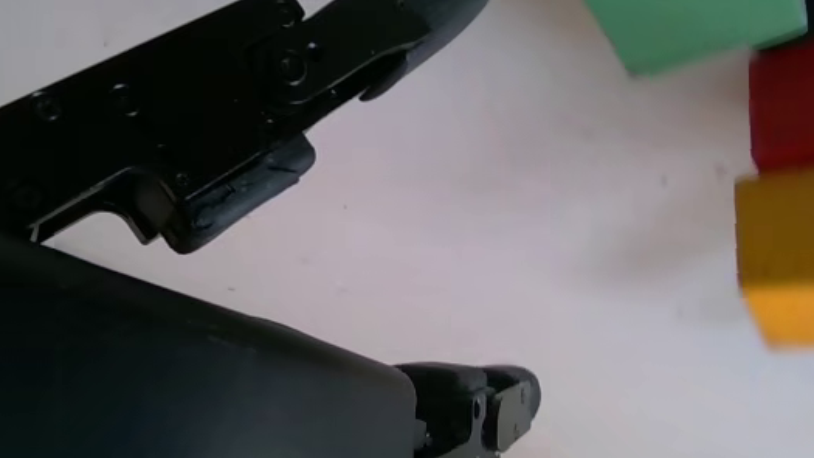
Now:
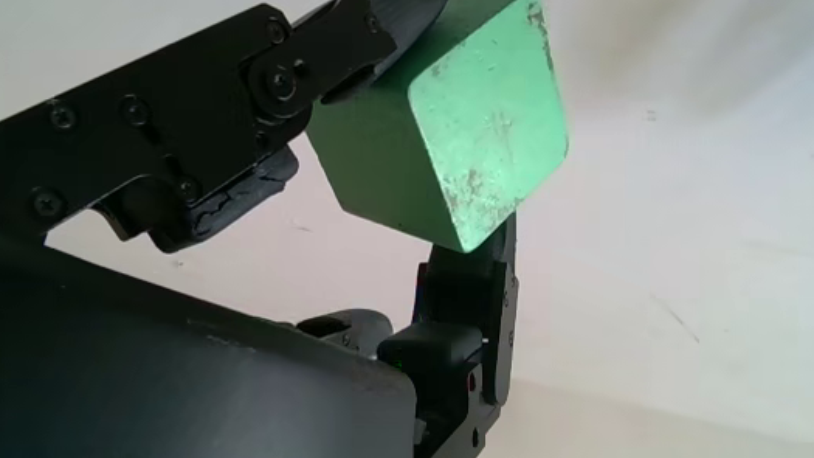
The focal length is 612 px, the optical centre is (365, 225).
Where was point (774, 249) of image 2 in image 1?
[759, 413]
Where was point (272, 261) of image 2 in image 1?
[306, 311]
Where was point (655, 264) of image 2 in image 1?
[648, 397]
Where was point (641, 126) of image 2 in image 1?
[659, 308]
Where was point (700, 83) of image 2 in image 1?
[718, 294]
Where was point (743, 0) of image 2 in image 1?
hidden
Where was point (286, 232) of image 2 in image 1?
[325, 296]
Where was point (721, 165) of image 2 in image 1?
[724, 349]
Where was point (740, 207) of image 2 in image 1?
[734, 379]
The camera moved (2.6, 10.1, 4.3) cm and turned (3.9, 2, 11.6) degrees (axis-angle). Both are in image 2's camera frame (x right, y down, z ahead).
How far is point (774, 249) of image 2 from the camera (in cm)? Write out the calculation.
Same point in image 1: (759, 413)
Lens distortion: small
Without the rotation = (759, 413) rotated by (-3.9, -2, -11.6) degrees = (770, 373)
Parallax in y = 373 - 249 = 124 px
Pixels from centre = 373 - 225 = 148 px
Depth = (focal length * move down - pixels from centre * move ahead) / parallax = (612 * 10.1 - 148 * 4.3) / 124 = (6181.2 - 636.4) / 124 = 5544.8 / 124 = 44.7 cm
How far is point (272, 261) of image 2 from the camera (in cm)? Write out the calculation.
Same point in image 1: (306, 311)
Lens distortion: small
Without the rotation = (306, 311) rotated by (-3.9, -2, -11.6) degrees = (307, 367)
Parallax in y = 367 - 261 = 106 px
Pixels from centre = 367 - 225 = 142 px
Depth = (focal length * move down - pixels from centre * move ahead) / parallax = (612 * 10.1 - 142 * 4.3) / 106 = (6181.2 - 610.6) / 106 = 5570.6 / 106 = 52.6 cm
